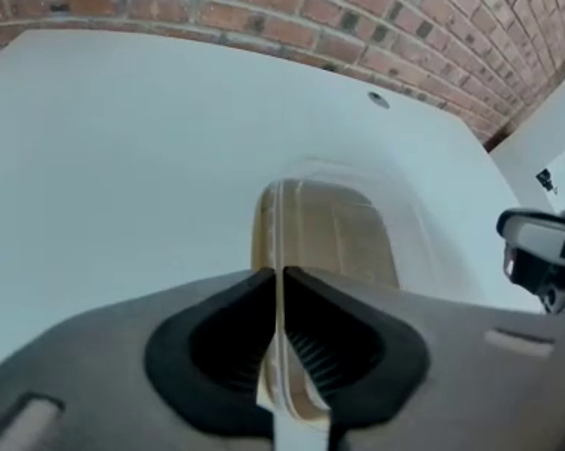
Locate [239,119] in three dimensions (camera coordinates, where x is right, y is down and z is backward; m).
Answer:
(-0.054, -0.129, -0.253)

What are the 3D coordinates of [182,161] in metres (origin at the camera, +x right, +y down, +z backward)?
(-0.100, -0.060, -0.205)

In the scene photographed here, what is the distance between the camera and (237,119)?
9.93 inches

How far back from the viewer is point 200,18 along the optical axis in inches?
10.25

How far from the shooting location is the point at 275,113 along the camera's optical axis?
0.28 metres

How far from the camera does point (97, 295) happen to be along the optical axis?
14.0cm

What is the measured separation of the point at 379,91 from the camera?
44.0cm

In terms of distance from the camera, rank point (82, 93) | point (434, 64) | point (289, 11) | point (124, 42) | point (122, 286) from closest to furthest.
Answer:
point (122, 286) < point (82, 93) < point (124, 42) < point (289, 11) < point (434, 64)

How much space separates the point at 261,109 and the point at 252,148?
0.07 meters

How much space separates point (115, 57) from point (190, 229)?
28.9cm

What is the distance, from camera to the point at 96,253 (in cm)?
14.9

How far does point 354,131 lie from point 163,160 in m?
0.28

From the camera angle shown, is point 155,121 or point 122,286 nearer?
point 122,286

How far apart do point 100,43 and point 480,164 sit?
2.950 feet

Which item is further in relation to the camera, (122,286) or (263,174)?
(263,174)

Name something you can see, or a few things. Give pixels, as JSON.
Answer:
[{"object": "tray", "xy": [325, 229]}]

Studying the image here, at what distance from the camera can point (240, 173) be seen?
0.22 meters

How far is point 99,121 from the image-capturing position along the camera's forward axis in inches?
7.19
